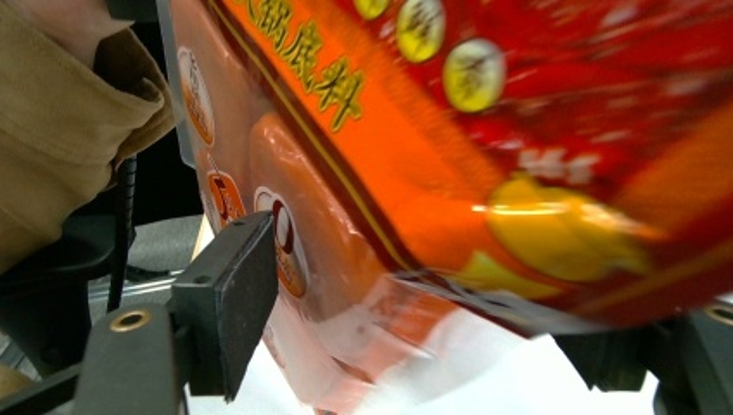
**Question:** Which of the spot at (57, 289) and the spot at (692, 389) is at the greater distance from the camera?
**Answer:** The spot at (57, 289)

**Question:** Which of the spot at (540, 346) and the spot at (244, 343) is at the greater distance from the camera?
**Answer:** The spot at (540, 346)

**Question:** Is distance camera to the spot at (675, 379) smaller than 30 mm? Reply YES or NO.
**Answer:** NO

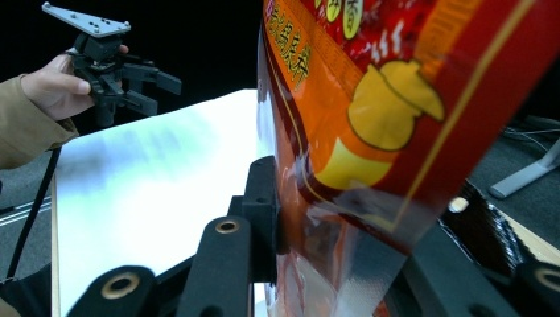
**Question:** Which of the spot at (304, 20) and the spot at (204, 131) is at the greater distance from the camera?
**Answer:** The spot at (204, 131)

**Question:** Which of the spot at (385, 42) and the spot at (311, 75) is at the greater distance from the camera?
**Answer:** The spot at (311, 75)

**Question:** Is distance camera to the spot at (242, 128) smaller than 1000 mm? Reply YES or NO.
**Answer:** YES

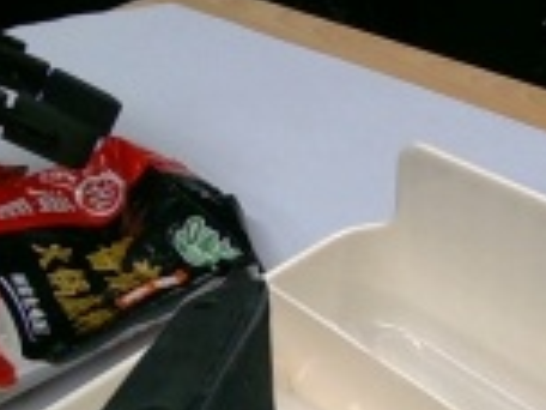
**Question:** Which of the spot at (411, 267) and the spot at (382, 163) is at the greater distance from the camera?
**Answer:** The spot at (382, 163)

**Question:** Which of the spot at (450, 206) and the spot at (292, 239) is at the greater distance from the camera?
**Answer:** The spot at (292, 239)

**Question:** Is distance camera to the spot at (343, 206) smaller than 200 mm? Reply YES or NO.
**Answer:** NO

